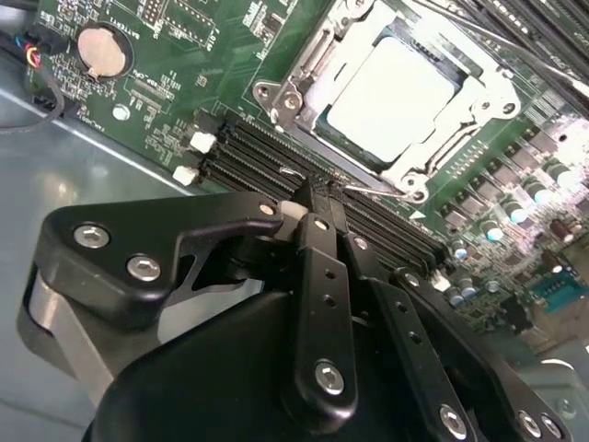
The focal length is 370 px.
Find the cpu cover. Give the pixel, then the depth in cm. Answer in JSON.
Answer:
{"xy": [479, 101], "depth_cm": 15.4}

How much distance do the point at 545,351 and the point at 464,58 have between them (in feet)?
0.563

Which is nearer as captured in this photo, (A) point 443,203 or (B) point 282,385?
(B) point 282,385

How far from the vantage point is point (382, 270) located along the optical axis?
0.375 feet

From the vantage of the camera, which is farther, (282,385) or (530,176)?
(530,176)

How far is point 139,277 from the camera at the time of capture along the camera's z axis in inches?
2.66

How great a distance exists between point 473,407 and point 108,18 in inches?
7.39

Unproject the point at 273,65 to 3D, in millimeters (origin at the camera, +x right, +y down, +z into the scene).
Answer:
(-8, -66, 157)

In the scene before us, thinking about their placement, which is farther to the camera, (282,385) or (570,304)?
(570,304)

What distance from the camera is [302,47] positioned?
0.152 metres

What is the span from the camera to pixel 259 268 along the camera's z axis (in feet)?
0.363

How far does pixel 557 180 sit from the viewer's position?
169 mm

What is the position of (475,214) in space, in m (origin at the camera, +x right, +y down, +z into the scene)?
(0.097, -0.003, 0.193)

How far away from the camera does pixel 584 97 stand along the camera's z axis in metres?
0.154

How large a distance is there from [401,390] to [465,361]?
33 millimetres

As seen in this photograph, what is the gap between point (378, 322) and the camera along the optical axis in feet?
0.292

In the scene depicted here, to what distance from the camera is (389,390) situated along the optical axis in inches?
2.92

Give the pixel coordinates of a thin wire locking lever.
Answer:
(368, 190)

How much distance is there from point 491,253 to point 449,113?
0.312 ft
